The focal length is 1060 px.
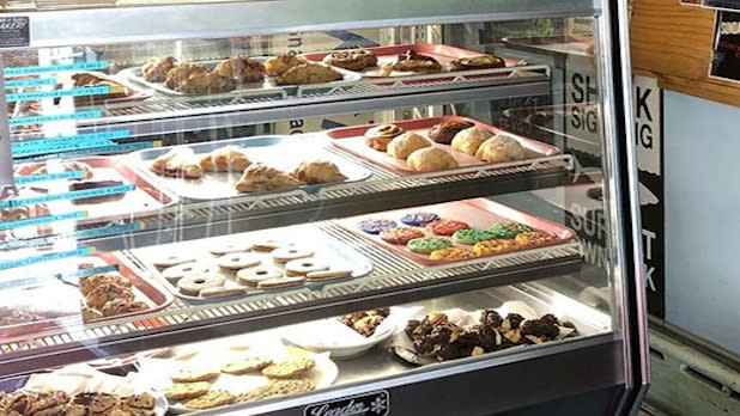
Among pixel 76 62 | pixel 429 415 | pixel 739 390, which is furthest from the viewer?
pixel 739 390

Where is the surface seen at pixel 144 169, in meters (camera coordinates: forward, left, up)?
(2.15, 0.46, 0.08)

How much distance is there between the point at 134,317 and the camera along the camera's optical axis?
203 centimetres

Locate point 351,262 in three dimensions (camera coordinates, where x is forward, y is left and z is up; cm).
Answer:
(234, 4, -12)

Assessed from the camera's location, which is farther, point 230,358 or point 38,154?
point 230,358

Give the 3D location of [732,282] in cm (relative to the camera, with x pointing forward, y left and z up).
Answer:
(310, -106, -22)

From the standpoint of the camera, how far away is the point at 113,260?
2129 millimetres

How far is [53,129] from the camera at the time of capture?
1.91 metres

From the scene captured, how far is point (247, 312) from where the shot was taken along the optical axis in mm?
2111

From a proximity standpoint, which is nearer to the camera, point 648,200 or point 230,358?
point 230,358

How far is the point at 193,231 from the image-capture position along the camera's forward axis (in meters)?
2.09

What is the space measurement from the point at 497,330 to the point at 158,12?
1.07m

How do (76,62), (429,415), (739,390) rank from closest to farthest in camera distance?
(76,62), (429,415), (739,390)

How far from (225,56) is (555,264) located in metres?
0.89

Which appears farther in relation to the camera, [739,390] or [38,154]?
[739,390]

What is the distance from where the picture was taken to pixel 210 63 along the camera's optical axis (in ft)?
6.72

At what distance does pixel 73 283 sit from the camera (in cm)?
201

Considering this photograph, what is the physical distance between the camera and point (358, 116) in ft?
7.96

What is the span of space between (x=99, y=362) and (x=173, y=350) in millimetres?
188

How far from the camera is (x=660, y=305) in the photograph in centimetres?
340

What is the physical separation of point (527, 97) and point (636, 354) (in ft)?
2.09

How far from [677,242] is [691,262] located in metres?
0.08

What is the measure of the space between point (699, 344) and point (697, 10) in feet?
3.25
